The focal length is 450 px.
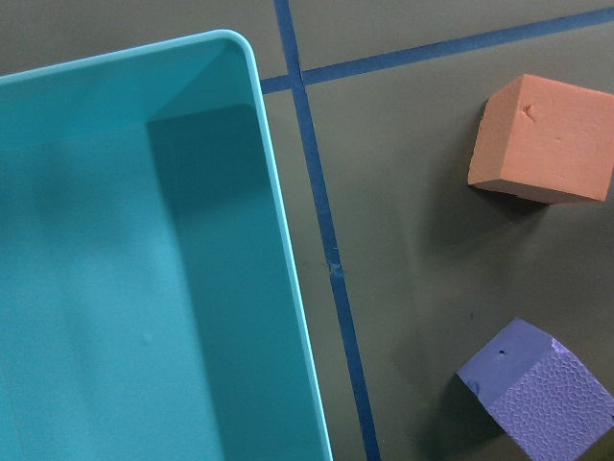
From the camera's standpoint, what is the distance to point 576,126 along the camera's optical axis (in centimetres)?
25.2

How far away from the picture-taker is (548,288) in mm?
315

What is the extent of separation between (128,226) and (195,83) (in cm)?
11.7

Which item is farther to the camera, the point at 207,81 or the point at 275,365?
the point at 275,365

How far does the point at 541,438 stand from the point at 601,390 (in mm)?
45

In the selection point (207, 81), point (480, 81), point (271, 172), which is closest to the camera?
point (271, 172)

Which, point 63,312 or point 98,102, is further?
point 63,312

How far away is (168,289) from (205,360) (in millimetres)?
58

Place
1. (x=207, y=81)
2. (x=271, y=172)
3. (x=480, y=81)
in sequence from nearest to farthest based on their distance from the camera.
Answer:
(x=271, y=172), (x=207, y=81), (x=480, y=81)

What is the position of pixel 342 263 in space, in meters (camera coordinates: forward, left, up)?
(0.316, -0.026, -0.022)

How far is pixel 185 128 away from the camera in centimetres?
30.9

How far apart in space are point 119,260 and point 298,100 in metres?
0.170

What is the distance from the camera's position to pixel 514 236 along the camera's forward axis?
313mm

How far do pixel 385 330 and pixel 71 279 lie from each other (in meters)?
0.226

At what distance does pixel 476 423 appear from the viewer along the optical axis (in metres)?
0.322

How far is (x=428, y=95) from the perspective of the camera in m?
0.308

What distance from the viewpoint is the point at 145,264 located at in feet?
1.035

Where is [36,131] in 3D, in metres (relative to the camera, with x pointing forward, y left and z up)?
(0.285, 0.173, 0.065)

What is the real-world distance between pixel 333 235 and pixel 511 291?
0.435ft

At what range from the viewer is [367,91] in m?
0.309

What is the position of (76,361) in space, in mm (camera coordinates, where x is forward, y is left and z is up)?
(320, 166, -93)

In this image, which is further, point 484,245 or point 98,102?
point 484,245

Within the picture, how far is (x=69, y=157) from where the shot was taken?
0.312 m
